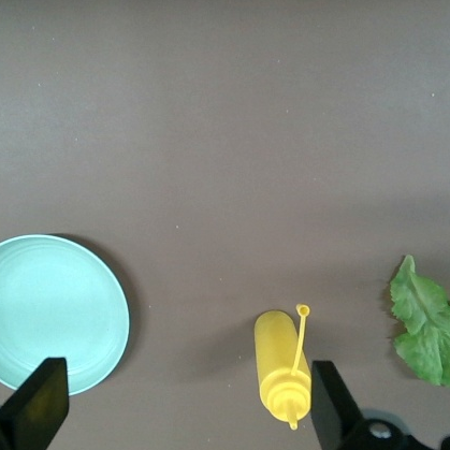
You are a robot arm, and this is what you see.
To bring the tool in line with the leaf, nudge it right.
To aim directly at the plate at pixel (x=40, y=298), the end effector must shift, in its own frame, down.
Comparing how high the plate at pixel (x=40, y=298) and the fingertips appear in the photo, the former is higher.
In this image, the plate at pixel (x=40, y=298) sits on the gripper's left.
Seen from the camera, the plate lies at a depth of 491 mm.
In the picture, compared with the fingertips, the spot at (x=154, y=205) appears higher.
